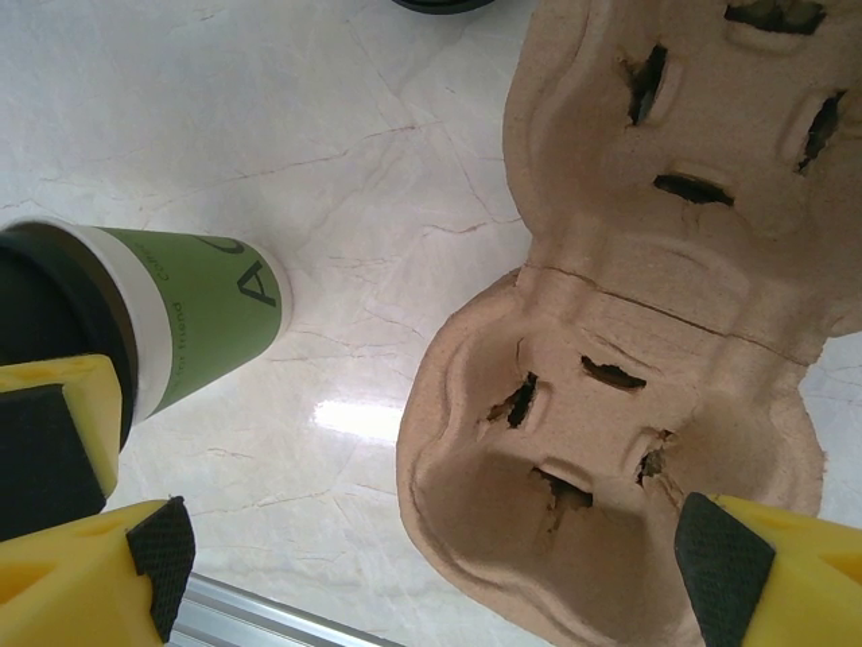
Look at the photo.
(1) Which way should the coffee cup at (202,312) be pushed to move it toward the middle of the photo, right or left?
(1) right
(2) left
Solution: 1
(2) If the coffee cup at (202,312) slid steadily rightward across the picture while the cup carrier at (648,268) stayed put, would their side-to-side gap shrink at first?
(1) no
(2) yes
Solution: 2
(3) In a depth map where nearer surfaces are rendered brighter, which of the cup carrier at (648,268) or the coffee cup at (202,312) would appear darker?
(1) the cup carrier
(2) the coffee cup
Solution: 2
(4) In the OpenGL convention, where the camera looks down the negative z axis, which object has a z value nearer to zero, the cup carrier at (648,268) or the coffee cup at (202,312)?
(1) the cup carrier
(2) the coffee cup
Solution: 1
